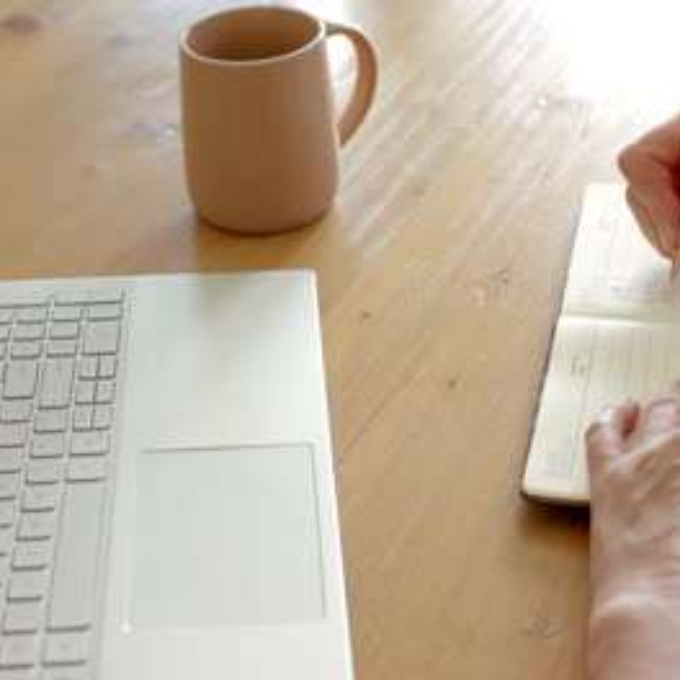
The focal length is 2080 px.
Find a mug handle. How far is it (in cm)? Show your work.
Location: (361, 78)
Edge pixels: (346, 142), (354, 27)
Span in pixels = sqrt((354 - 346)^2 + (142 - 27)^2) = 115 px
True span: about 6.5 cm
Distance = focal length * true span / span in pixels = 2080 * 6.5 / 115 = 117.6 cm
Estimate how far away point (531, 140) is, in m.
1.215
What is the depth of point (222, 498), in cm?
97.9
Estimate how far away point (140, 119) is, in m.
1.250
